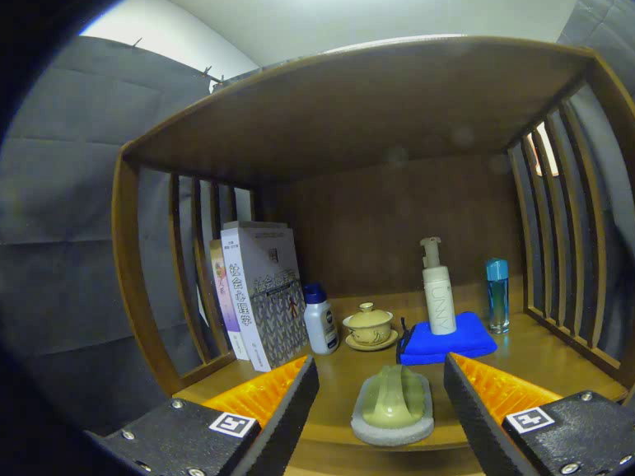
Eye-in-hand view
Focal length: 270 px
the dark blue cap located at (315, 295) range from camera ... 15.7 inches.
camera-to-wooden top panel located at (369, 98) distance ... 9.4 inches.
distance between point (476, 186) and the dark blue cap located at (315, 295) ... 14.1 inches.
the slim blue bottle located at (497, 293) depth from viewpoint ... 12.9 inches.
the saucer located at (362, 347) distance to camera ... 14.7 inches.
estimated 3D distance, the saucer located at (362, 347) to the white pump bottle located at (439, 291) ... 6.1 inches.
